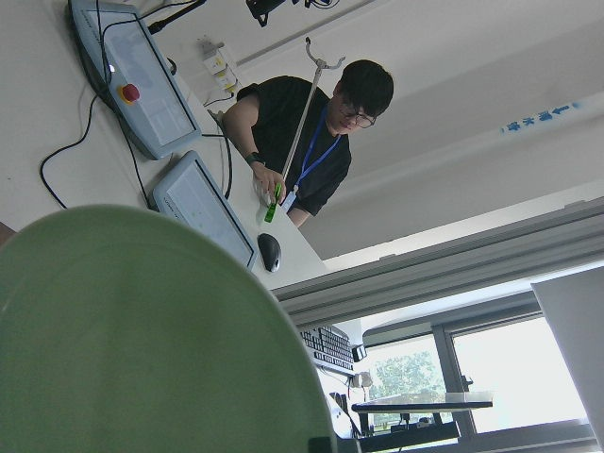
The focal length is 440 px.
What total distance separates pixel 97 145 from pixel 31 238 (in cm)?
58.6

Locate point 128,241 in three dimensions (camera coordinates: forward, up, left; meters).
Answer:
(0.204, -0.006, 0.081)

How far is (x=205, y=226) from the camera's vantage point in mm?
898

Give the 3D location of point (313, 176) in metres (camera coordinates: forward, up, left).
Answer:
(1.671, 0.202, -0.043)

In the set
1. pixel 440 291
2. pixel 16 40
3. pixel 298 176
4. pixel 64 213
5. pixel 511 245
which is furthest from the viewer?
pixel 298 176

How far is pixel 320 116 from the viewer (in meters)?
1.59

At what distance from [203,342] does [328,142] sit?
4.917ft

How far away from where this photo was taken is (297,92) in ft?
4.92

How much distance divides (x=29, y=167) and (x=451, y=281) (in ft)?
1.82

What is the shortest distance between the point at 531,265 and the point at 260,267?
776 mm

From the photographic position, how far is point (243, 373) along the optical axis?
0.654 ft

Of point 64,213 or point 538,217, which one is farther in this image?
point 538,217

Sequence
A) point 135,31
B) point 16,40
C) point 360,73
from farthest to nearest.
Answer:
point 360,73
point 135,31
point 16,40

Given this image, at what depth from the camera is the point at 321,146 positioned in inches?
64.42

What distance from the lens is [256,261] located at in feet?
3.68

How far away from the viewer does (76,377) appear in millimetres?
197

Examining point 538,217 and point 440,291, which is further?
point 440,291

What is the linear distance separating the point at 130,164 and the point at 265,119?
77.6cm

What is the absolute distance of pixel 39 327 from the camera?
0.20 m

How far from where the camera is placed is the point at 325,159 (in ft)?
5.47

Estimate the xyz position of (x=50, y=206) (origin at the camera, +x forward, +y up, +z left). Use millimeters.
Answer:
(602, 31, 346)

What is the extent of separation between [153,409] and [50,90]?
0.64 m
